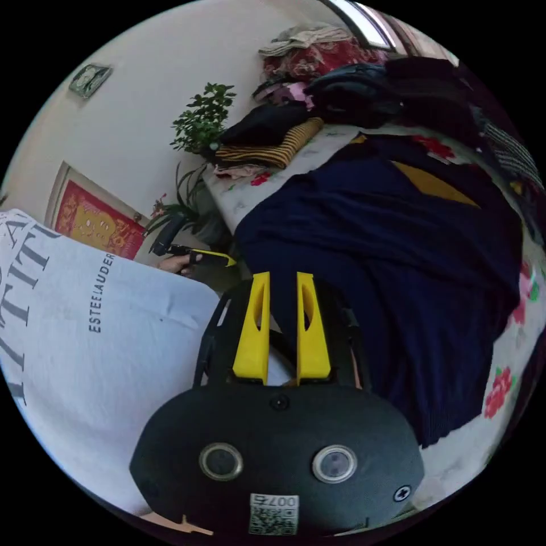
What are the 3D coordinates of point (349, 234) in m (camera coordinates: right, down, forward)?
(0.126, -0.074, 0.244)

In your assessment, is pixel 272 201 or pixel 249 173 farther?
pixel 249 173

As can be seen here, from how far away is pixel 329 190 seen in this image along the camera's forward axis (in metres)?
0.29

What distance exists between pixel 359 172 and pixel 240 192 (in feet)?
1.22

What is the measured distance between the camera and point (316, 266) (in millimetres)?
255

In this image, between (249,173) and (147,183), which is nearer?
(249,173)

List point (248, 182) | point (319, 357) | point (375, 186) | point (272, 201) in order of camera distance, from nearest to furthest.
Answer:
point (319, 357)
point (375, 186)
point (272, 201)
point (248, 182)

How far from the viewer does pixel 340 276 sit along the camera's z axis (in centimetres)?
22.9

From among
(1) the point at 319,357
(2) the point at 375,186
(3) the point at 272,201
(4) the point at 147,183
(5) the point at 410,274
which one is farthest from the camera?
(4) the point at 147,183

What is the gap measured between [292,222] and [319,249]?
9.1 centimetres

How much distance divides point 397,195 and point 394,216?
5.7 centimetres

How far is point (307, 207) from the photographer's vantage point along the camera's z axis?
30.7cm

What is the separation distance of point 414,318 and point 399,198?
0.687ft

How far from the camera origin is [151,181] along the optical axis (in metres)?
0.81

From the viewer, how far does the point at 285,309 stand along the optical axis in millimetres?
259

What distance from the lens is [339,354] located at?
0.208 ft

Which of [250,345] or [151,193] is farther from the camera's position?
[151,193]

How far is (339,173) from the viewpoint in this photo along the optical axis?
29.6 cm

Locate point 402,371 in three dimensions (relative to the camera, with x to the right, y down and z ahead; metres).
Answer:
(0.161, 0.115, 0.141)

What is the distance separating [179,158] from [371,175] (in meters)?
1.18

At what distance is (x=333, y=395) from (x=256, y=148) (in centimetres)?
60.7

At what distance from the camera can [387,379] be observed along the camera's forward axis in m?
0.15

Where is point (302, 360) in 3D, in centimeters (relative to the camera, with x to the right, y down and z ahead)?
(1.2, 3.5, 6.2)
